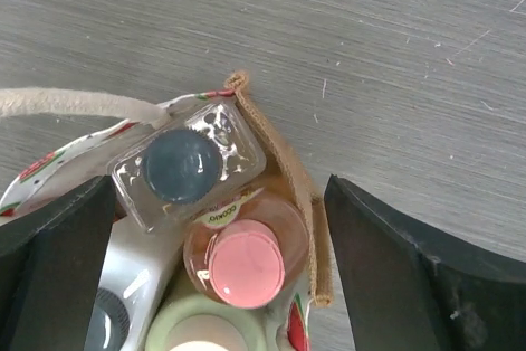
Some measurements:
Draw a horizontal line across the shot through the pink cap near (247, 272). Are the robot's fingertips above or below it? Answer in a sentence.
The robot's fingertips appear above the pink cap near (247, 272) in the shot.
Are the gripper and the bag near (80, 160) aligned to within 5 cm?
no
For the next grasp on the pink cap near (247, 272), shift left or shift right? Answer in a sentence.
The side of the gripper that the pink cap near (247, 272) is on is the right.
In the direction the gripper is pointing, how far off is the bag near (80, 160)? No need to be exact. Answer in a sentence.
To be level with the bag near (80, 160), the gripper must still advance 6 cm.
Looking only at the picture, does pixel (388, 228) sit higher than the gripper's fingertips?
No.
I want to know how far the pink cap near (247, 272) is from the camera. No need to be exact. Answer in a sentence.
The pink cap near (247, 272) sits 19 cm from the camera.
